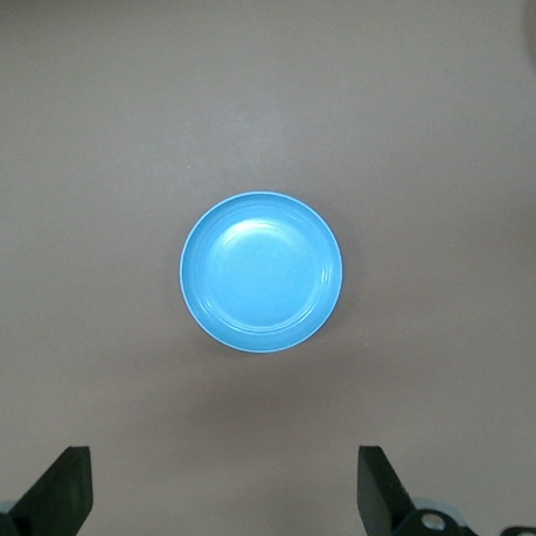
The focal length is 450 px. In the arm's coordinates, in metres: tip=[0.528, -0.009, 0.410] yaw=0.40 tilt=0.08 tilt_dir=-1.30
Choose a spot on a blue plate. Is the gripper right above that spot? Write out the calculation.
Blue plate: pixel (259, 273)
Going straight down, the gripper lands at: (249, 281)
Gap right in the image ~ 0.012 m
Gap up in the image ~ 0.009 m
Image right, in the arm's axes = (cos(yaw), sin(yaw)) = (cos(0.40), sin(0.40)) = (0.921, 0.389)
Image up, in the arm's axes = (-sin(yaw), cos(yaw)) = (-0.389, 0.921)
Move = gap right * image right + gap up * image up = 0.012 * (0.921, 0.389) + 0.009 * (-0.389, 0.921) = (0.008, 0.013) m
Goal = tip + move = (0.528, -0.009) + (0.008, 0.013) = (0.536, 0.004) m
Distance to move = sqrt(0.008**2 + 0.013**2) = 0.015 m
Lined up (within 0.02 m)? 0.015 < 0.02, so yes
